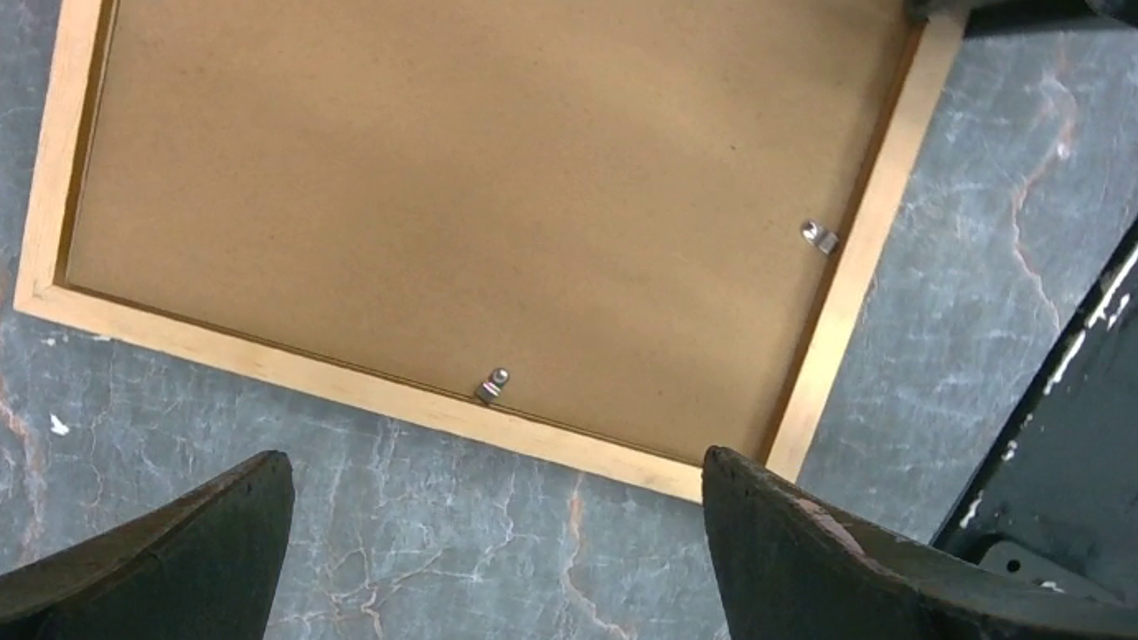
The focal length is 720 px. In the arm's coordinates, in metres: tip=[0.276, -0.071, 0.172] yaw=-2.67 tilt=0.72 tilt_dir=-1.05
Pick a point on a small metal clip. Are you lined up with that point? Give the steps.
Small metal clip: pixel (498, 376)
Spot straight below the gripper: (514, 362)
Gap right in the picture ≈ -0.008 m
Gap up in the picture ≈ -0.006 m
Picture right, in the arm's axes = (cos(yaw), sin(yaw)) = (cos(-2.67), sin(-2.67)) = (-0.891, -0.454)
Picture up, in the arm's axes = (-sin(yaw), cos(yaw)) = (0.454, -0.891)
Move = gap right × picture right + gap up × picture up = -0.008 × (-0.891, -0.454) + (-0.006) × (0.454, -0.891) = (0.004, 0.009) m
Target = tip + move = (0.276, -0.071) + (0.004, 0.009) = (0.280, -0.062) m
Length of the move = √(0.004² + 0.009²) = 0.010 m
Lined up (within 0.02 m)? 0.010 < 0.02, so yes
